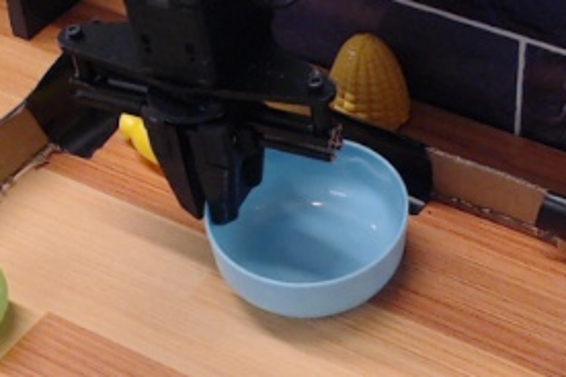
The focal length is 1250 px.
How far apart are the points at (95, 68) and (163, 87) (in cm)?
4.1
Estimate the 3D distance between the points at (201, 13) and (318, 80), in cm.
4.4
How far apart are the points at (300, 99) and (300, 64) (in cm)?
1.7
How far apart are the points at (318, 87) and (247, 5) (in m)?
0.039
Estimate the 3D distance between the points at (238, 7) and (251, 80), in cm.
2.5
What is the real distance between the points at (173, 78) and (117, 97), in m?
0.038
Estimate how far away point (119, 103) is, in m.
0.442
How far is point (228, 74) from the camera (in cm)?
41.1
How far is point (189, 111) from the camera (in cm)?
43.0
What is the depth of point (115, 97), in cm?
44.0
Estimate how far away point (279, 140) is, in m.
0.423
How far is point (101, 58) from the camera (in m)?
0.423
